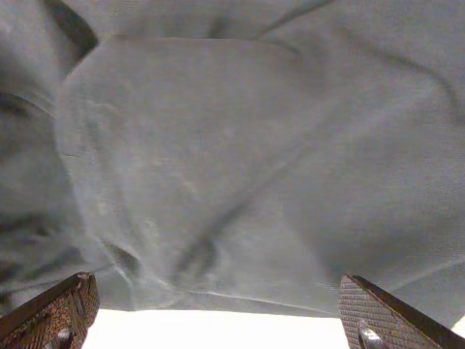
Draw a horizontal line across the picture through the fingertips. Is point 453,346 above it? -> No.
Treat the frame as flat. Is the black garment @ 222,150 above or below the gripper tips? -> The black garment @ 222,150 appears above the gripper tips in the frame.
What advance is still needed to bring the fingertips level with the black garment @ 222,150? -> Around 10.3cm to go.
